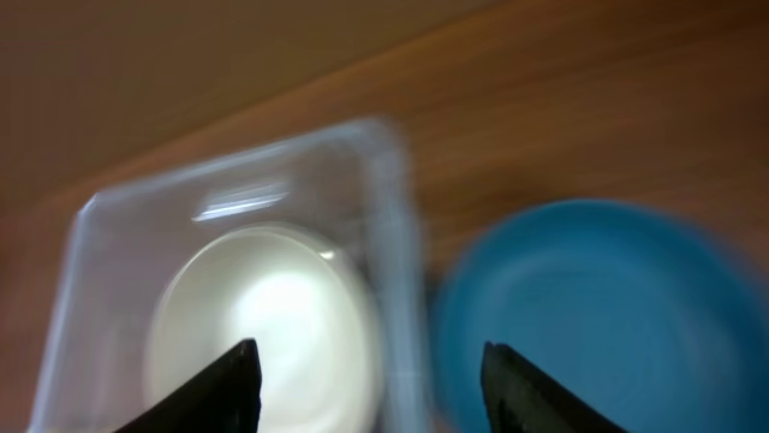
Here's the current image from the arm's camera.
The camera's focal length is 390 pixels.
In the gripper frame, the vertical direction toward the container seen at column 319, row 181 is down.
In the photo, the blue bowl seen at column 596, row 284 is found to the right of the gripper.
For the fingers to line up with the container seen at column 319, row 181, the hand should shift 0.050 m left.
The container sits 0.306 m from the camera.
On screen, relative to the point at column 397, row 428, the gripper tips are higher.
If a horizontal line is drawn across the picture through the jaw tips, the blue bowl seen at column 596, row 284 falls above it.
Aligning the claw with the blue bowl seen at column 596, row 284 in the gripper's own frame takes 0.164 m right and 0.101 m down.
